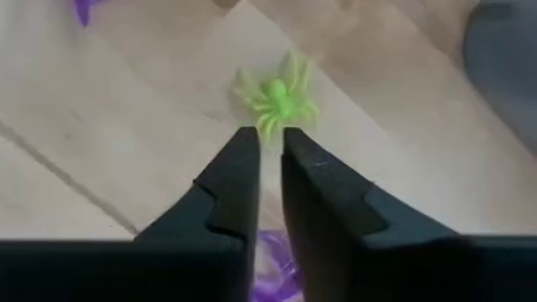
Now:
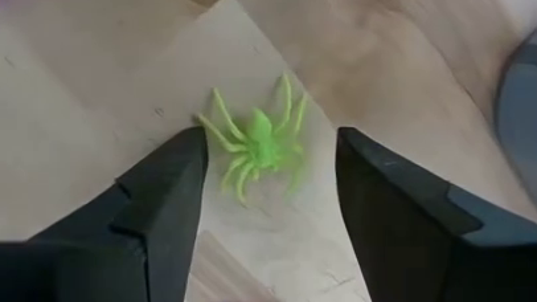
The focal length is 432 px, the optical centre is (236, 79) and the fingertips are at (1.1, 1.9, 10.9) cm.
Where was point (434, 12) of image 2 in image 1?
out of view
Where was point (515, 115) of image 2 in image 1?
[480, 59]
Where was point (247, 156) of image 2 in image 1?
[271, 112]
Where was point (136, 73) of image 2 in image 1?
[186, 60]
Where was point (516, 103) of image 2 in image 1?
[477, 48]
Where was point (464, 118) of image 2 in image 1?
[439, 67]
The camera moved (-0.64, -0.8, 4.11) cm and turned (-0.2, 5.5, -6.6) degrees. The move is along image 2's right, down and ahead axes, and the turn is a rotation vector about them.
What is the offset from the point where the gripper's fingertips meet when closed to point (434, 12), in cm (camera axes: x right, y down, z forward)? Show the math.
Match in image 1: out of view, so can't triangulate
Estimated depth: about 11.6 cm
Right of the camera = (x - centre x) * depth / focal length = (434 - 236) * 11.6 / 432 = 5.3 cm
Down from the camera = (y - centre y) * depth / focal length = (12 - 79) * 11.6 / 432 = -1.8 cm
Offset = (right, down, depth) - fingertips = (5.3, -1.8, 11.6) - (1.1, 1.9, 10.9) = (4.2, -3.7, 0.7) cm
Between the fingers? no
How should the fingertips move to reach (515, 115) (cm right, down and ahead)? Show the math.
Match in image 1: (480, 59)
Lens distortion: small
Without the rotation = (480, 59) rotated by (0.2, -5.5, 6.6) degrees = (429, 83)
Shift in x = 429 - 515 = -86 px
Pixels from centre = 429 - 236 = 193 px
Depth = (focal length * move right - pixels from centre * move ahead) / shift = (432 * (-0.64) - 193 * 4.11) / (-86) = (-276.48 - 793.23) / (-86) = -1069.71 / (-86) = 12.4 cm
Right of the camera = (x - centre x) * depth / focal length = (515 - 236) * 12.4 / 432 = 8.0 cm
Down from the camera = (y - centre y) * depth / focal length = (115 - 79) * 12.4 / 432 = 1.0 cm
Offset = (right, down, depth) - fingertips = (8.0, 1.0, 12.4) - (1.1, 1.9, 10.9) = (6.9, -0.9, 1.5) cm
Between the fingers? no
